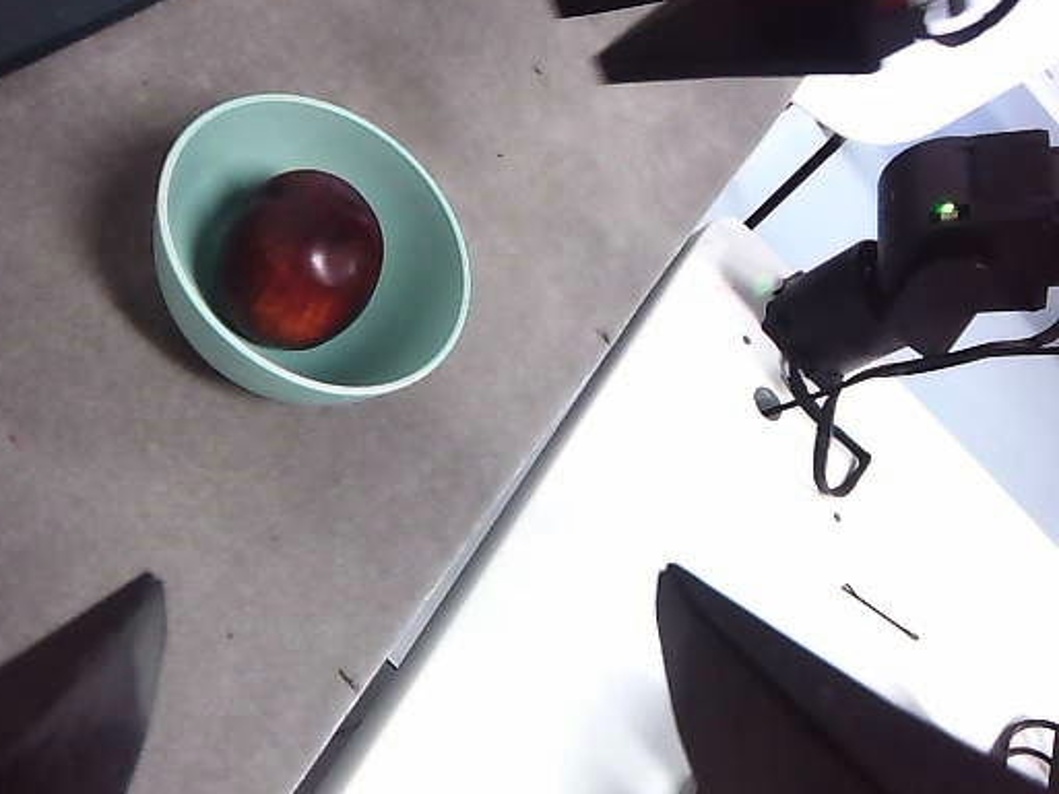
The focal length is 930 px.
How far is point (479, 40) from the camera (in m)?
0.510
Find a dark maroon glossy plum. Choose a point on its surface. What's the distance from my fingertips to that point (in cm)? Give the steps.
Where the fingertips would meet: pixel (421, 595), depth: about 12.3 cm
Dark maroon glossy plum: pixel (304, 254), depth: about 32.7 cm
Forward = object depth - fingertip depth = 32.7 - 12.3 = 20.4 cm
Right of the fingertips: about -3.9 cm
Down from the fingertips: about -7.0 cm
Straight-line distance = sqrt(forward^2 + right^2 + down^2) = sqrt(20.4^2 + (-3.9)^2 + (-7.0)^2) = 21.9 cm
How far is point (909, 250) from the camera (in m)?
0.439
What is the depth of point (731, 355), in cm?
51.5
